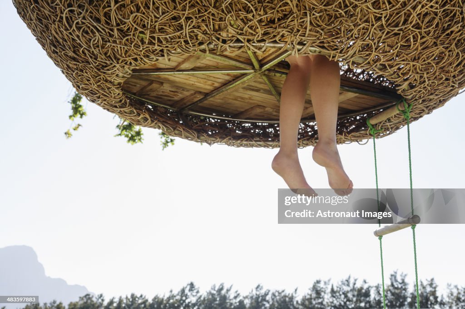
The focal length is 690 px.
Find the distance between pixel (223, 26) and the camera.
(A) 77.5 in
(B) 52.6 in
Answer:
A
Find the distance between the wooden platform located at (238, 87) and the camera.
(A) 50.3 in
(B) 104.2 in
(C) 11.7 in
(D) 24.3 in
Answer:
B
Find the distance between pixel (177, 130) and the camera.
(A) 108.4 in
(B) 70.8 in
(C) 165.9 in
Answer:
A
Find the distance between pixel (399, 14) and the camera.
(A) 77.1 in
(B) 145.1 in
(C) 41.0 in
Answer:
A
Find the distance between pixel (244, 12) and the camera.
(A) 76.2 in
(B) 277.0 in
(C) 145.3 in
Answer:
A
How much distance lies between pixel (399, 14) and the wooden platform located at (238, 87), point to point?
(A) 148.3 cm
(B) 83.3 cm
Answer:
B
